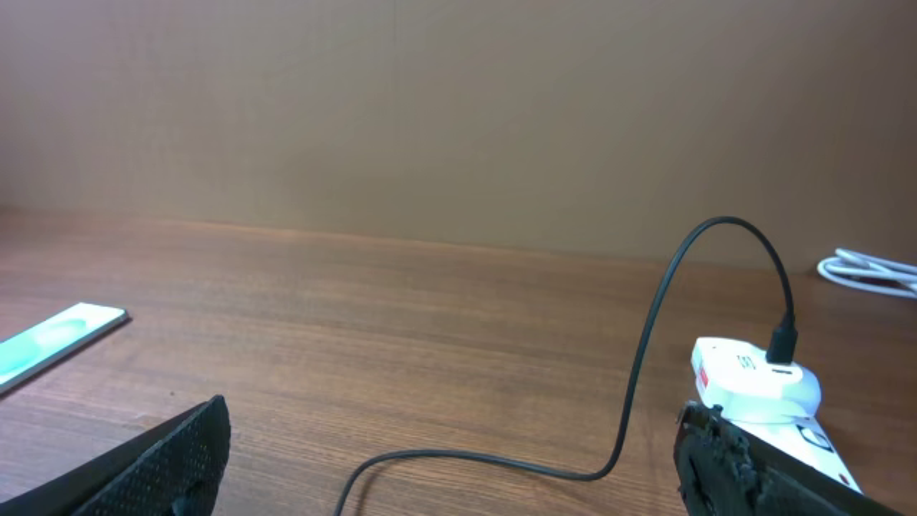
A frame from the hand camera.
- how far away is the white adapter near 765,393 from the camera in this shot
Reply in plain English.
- Somewhere near 299mm.
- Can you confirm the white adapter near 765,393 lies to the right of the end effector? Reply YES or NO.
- YES
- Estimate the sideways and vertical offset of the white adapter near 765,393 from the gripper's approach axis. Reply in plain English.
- The gripper should go 202mm right and 134mm down.
